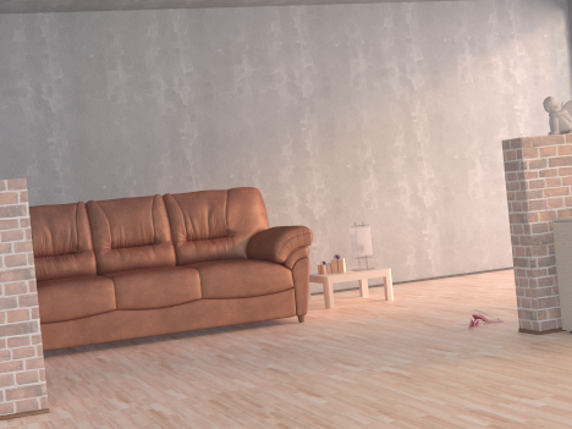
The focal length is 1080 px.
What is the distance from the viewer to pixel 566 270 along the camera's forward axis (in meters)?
5.63

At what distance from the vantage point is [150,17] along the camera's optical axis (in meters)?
8.81

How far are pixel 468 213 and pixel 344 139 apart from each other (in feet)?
4.48

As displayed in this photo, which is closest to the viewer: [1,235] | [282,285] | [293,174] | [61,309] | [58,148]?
[1,235]

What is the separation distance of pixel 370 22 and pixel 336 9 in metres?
0.33

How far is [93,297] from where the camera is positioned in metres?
6.87

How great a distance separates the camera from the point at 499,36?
985 cm

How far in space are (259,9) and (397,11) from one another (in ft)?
4.19

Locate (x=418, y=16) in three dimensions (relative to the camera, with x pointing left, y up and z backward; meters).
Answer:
(-1.18, 1.76, -9.58)

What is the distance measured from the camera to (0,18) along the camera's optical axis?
842 centimetres

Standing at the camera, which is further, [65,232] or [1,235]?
[65,232]

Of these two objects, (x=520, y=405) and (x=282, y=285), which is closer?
(x=520, y=405)

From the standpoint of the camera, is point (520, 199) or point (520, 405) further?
point (520, 199)

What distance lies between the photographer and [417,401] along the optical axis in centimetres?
432

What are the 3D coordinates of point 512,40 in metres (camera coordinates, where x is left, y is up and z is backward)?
(-2.09, 1.60, -9.89)

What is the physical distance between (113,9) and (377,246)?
299 centimetres

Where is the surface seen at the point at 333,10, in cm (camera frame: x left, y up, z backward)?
(-41, 176, -932)

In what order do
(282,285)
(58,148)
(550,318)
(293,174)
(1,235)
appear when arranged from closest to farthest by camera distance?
(1,235) → (550,318) → (282,285) → (58,148) → (293,174)

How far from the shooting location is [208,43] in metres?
8.95

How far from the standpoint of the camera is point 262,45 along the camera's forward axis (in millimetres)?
9107

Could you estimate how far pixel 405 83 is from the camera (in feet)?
31.3

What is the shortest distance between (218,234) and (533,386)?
3.87 m

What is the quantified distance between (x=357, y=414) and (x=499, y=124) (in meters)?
6.11
